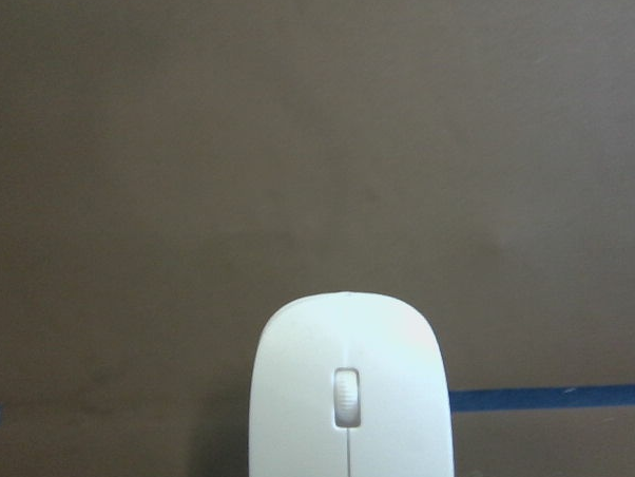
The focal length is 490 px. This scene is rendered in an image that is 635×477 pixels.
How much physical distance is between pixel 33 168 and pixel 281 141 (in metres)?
0.113

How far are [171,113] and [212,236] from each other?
0.059 meters

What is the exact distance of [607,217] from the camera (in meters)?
0.229

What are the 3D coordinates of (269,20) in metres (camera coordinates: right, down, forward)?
(-0.022, -0.099, 0.224)

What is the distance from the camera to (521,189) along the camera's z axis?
22.8 centimetres

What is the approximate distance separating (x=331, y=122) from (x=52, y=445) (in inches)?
7.62

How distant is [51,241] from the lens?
222mm

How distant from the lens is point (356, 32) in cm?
22.6

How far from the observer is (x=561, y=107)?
0.230m

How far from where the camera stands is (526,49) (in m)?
0.230

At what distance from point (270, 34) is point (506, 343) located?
0.178 meters

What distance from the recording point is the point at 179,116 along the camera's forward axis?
22.2 cm

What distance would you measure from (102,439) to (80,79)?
0.535ft

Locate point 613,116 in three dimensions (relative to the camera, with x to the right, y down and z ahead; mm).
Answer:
(139, -57, 231)

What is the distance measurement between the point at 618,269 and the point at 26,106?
0.920ft

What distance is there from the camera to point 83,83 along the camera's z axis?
22.1cm

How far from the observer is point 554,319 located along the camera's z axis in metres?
0.226

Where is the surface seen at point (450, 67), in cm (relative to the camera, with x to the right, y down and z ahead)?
(6.1, -7.9, 22.7)
